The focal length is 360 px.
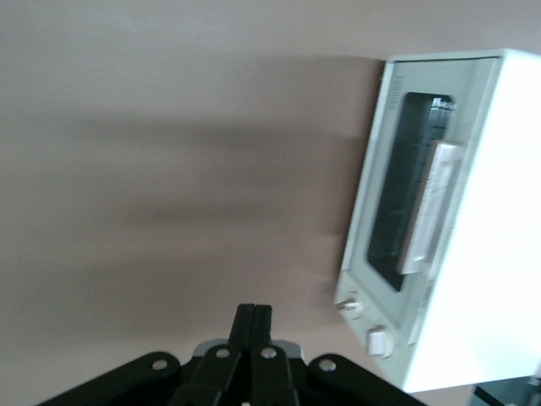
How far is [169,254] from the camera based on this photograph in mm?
483

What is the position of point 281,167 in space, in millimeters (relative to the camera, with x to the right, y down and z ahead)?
(15, -48, 482)

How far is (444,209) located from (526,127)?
10.0 centimetres

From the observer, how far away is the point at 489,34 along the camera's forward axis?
497 mm

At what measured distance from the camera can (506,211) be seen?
13.07 inches

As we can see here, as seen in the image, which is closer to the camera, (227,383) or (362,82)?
(227,383)

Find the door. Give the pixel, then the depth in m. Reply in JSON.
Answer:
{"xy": [398, 206], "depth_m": 0.457}

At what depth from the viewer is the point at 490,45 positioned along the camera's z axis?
1.652ft

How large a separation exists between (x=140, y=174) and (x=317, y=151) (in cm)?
23.0

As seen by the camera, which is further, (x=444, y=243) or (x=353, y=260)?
(x=353, y=260)

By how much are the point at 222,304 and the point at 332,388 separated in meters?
0.457

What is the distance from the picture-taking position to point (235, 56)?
1.376 feet

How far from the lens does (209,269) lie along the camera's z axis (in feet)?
1.659

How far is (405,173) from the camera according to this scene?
44.3 cm

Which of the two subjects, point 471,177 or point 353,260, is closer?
point 471,177

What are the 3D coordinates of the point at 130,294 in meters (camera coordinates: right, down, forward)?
(-0.189, 0.123, 0.487)

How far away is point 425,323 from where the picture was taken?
1.166ft

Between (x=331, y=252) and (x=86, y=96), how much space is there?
386 mm
